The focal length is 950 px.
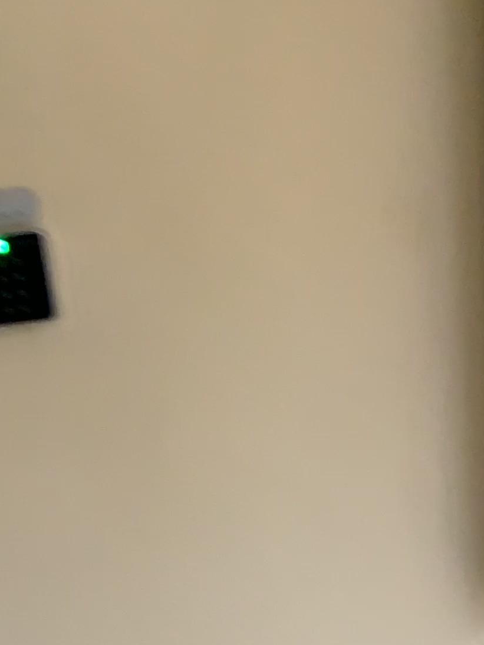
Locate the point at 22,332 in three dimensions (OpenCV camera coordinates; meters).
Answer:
(-0.21, 0.01, 0.92)

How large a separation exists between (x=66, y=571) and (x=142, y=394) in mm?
207

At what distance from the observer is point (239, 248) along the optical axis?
932 millimetres

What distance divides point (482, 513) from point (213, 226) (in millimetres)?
418

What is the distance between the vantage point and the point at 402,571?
1007 millimetres

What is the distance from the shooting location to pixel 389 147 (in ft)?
3.05

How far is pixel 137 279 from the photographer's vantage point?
93 centimetres

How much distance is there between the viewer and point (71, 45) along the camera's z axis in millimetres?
883

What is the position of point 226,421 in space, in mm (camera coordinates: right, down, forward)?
(-16, 101, 961)

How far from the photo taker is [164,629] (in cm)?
99

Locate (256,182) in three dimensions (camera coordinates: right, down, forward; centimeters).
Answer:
(1, -13, 92)

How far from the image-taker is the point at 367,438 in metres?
0.98

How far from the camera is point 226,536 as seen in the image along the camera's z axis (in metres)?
0.98

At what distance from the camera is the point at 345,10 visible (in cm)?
90

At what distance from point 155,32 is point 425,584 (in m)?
0.63

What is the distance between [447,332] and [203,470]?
28cm
